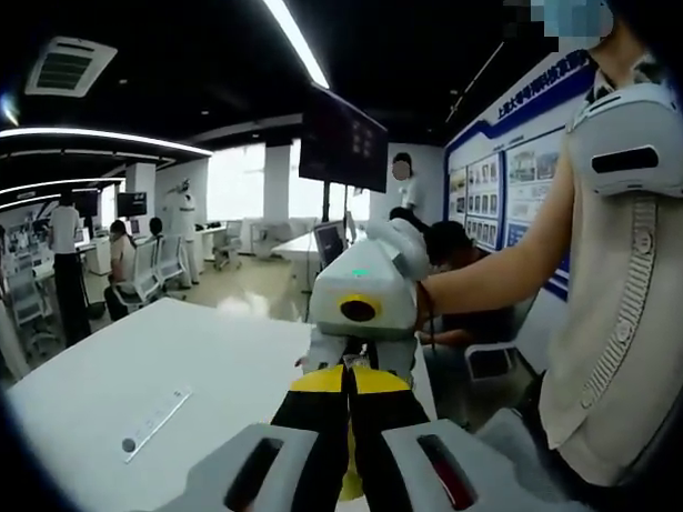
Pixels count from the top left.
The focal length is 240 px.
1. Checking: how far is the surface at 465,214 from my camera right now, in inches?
Approximately 124.7 in.
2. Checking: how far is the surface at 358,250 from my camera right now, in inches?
Approximately 6.3 in.
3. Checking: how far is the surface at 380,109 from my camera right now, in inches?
Approximately 124.0 in.
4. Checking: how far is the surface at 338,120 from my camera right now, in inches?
Approximately 30.4 in.
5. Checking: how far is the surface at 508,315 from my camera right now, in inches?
Approximately 34.2 in.
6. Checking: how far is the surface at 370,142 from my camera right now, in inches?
Approximately 38.3 in.
